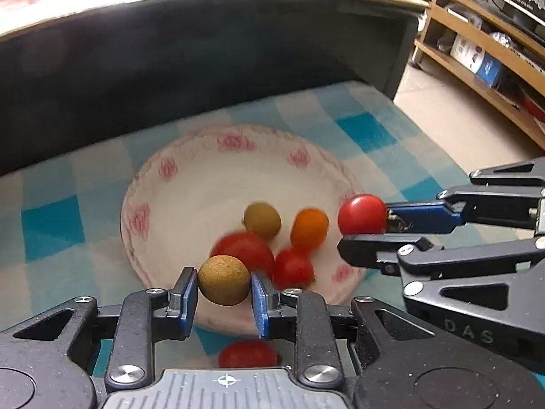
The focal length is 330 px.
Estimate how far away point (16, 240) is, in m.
0.240
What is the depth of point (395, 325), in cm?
8.0
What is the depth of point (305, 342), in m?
0.073
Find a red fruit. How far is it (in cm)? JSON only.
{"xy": [363, 214], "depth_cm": 17.0}
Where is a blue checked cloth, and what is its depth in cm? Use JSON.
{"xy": [46, 219], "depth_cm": 25.7}
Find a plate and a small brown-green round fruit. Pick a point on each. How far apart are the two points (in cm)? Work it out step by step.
Plate: at (188, 196), depth ≈ 26.9 cm
Small brown-green round fruit: at (223, 275), depth ≈ 14.3 cm
Offset in the image plane ≈ 4.7 cm
Depth offset = 26.9 - 14.3 = 12.6 cm
Distance = √(offset in the image plane² + depth offset²) = √(4.7² + 12.6²) = 13.4 cm
